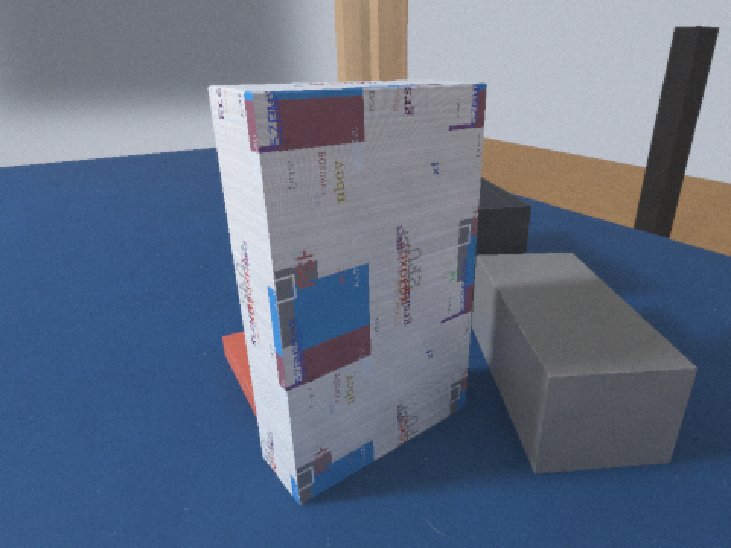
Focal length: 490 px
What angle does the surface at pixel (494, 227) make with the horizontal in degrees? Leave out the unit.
90
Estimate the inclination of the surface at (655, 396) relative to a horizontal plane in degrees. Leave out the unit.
90
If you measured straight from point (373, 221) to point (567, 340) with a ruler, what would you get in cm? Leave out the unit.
13.0
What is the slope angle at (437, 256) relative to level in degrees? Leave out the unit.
90
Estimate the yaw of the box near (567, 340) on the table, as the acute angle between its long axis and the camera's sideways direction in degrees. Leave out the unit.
89
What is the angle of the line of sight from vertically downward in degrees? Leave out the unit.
66
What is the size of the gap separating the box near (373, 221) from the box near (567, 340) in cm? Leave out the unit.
2.6
